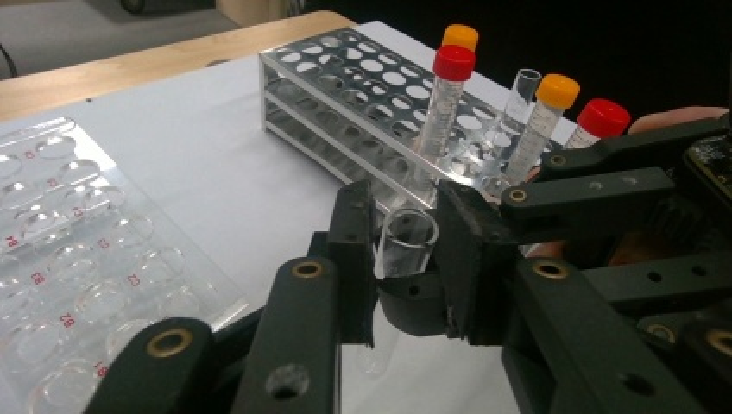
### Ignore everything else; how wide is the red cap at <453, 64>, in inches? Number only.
0.8

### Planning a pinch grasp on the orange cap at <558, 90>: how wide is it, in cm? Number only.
2.2

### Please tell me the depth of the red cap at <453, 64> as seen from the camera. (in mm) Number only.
190

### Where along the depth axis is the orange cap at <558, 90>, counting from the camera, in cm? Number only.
20.8

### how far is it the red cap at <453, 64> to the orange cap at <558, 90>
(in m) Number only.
0.066

